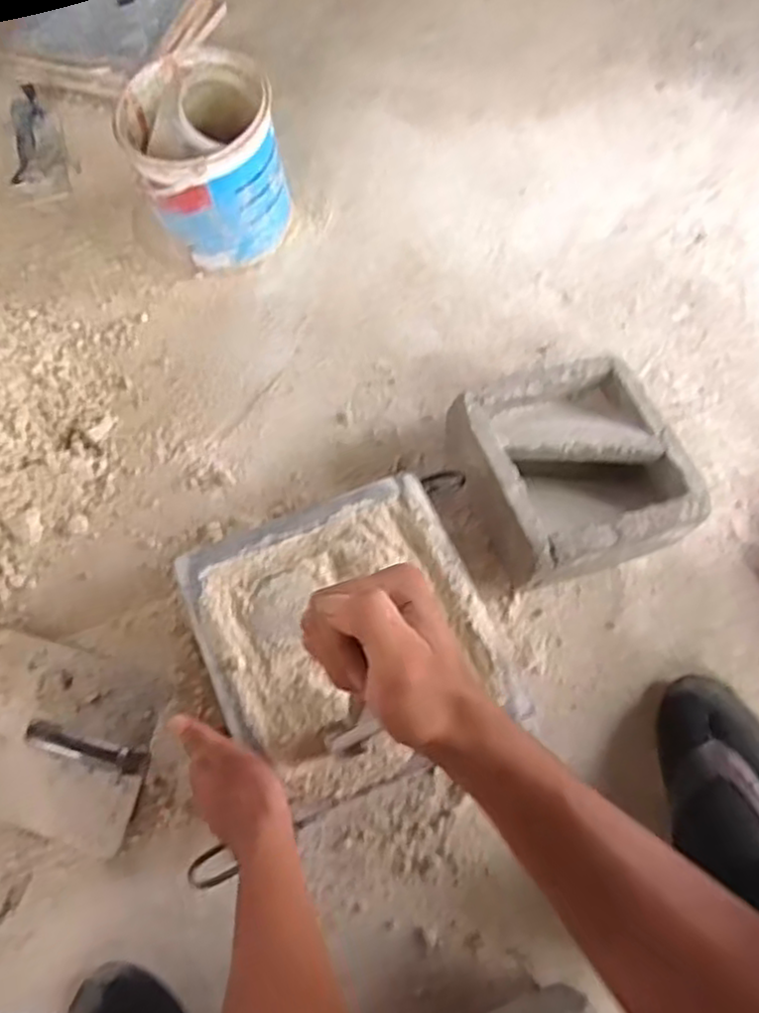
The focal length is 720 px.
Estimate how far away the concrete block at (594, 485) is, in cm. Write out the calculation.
Edges: (529, 369), (619, 563)
Actual size ≈ 22.6 cm
Apparent size = √((619 − 529)² + (563 − 369)²) = 214 px
Distance = focal length × actual size / apparent size = 720 × 22.6 / 214 = 76.0 cm
